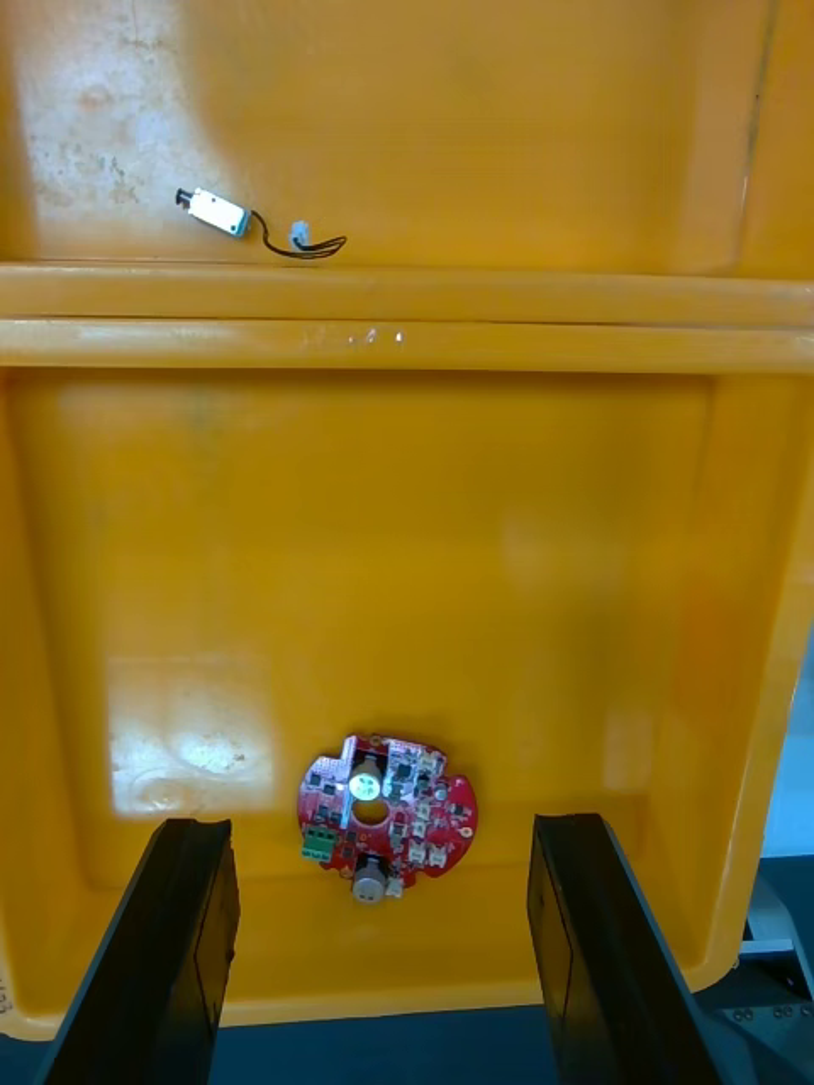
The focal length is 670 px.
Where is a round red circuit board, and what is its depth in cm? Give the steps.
Pixel: (409, 797)
Edges: (299, 819), (475, 819)
Apparent size = 475 - 299 = 176 px
Real size ~ 9.0 cm
Depth = focal length * real size / apparent size = 670 * 9.0 / 176 = 34.3 cm
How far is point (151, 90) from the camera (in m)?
0.242
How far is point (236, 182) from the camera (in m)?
0.253
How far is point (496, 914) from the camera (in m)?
0.340
